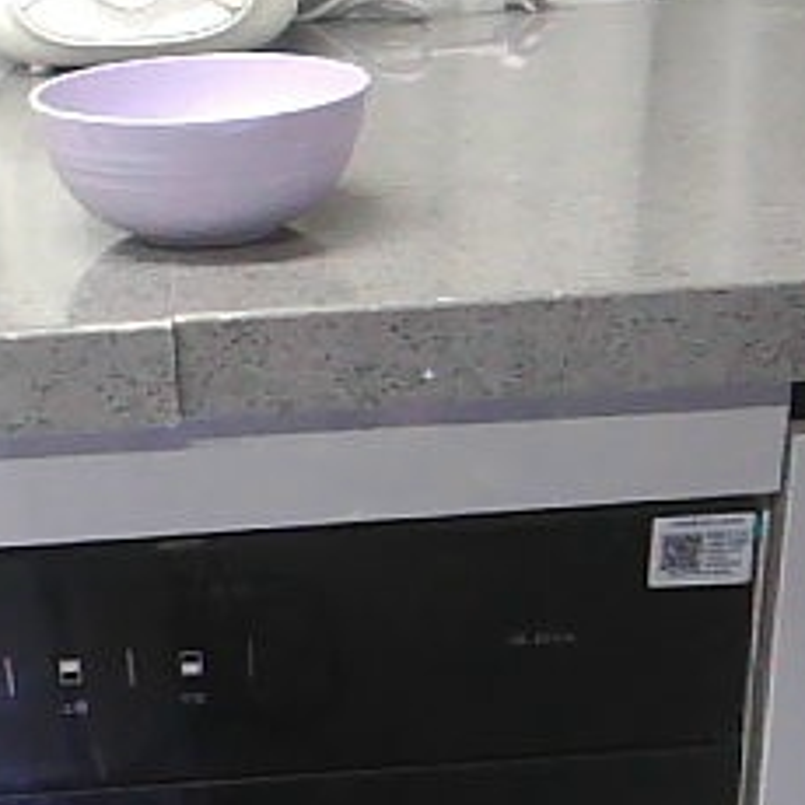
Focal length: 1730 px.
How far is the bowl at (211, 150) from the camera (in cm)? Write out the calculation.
Physical span ~ 11.5 cm
Endpoints: (50, 150), (351, 150)
Span in the image = 351 - 50 = 301 px
Depth = focal length * physical span / span in the image = 1730 * 11.5 / 301 = 66.1 cm
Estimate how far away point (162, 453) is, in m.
0.637
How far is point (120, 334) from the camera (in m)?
0.603
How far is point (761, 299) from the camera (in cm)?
61.2
